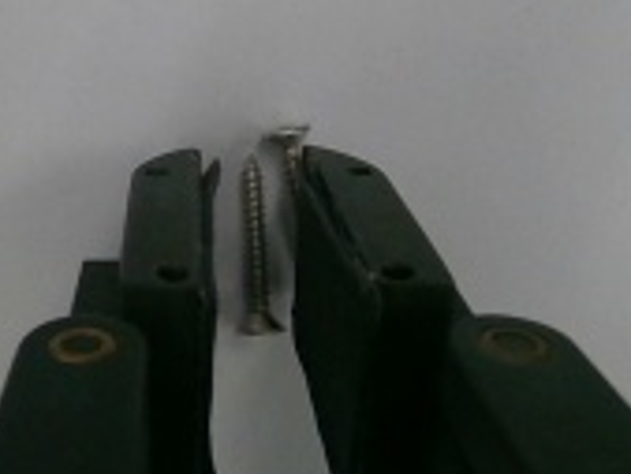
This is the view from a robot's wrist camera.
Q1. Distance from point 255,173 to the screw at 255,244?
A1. ~0.4 in

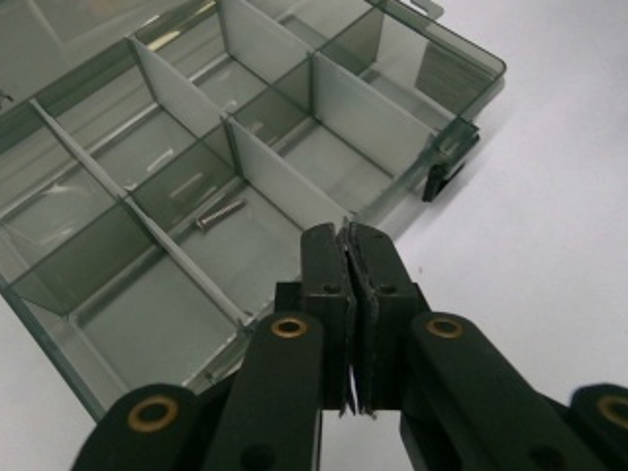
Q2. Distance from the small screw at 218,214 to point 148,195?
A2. ~1.4 in

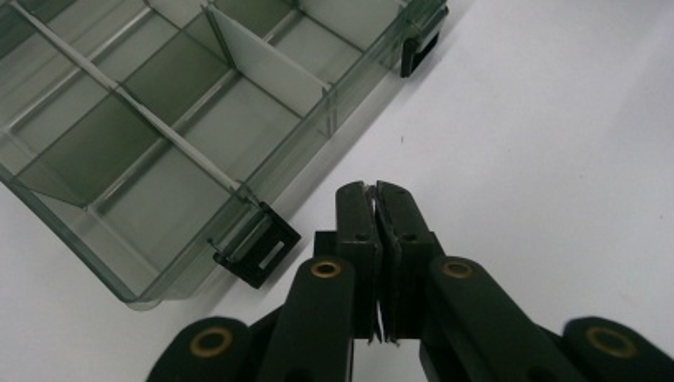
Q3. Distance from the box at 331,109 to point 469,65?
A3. ~3.4 in

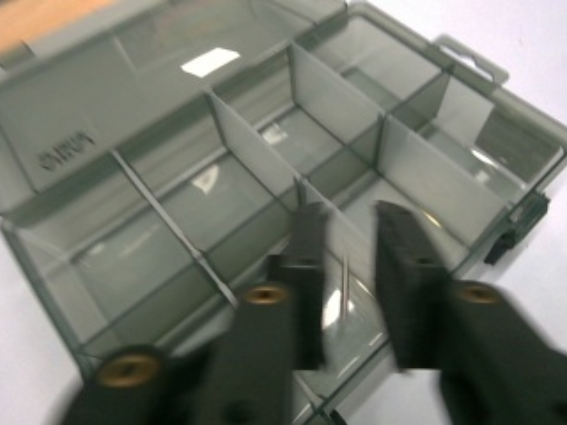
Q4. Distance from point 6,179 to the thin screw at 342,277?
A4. ~6.8 in

